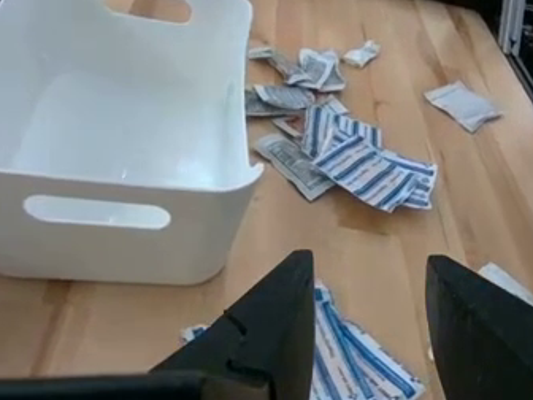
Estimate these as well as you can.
- required jaw opening for the blue-striped packet at pixel [351, 162]: 65 millimeters
- sensor-to-blue-striped packet at pixel [351, 162] distance: 365 millimeters
